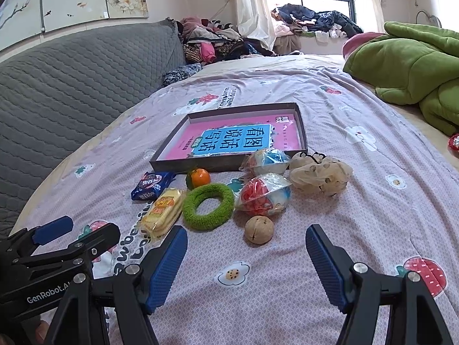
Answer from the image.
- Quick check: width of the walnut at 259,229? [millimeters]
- 33 mm
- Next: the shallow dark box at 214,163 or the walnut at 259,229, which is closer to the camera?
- the walnut
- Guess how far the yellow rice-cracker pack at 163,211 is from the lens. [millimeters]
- 250 mm
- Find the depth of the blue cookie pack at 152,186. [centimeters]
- 31.3 cm
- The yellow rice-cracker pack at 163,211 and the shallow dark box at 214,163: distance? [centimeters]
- 12.9 cm
